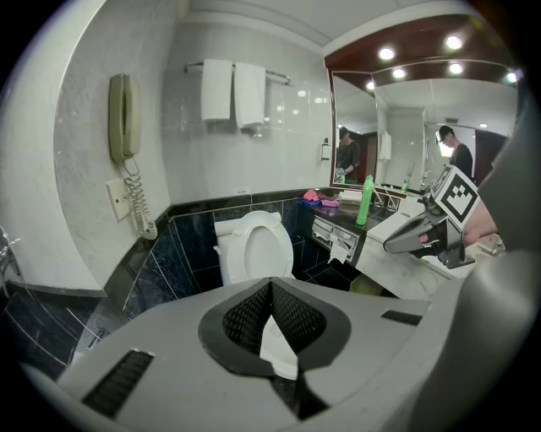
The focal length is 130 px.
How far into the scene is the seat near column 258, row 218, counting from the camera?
About 23.4 inches
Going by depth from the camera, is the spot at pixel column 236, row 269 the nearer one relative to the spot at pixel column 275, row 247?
Yes
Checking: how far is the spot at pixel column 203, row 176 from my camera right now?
About 24.1 inches
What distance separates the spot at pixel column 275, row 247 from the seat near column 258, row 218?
About 7.0 inches
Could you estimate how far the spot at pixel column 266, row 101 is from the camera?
About 23.7 inches
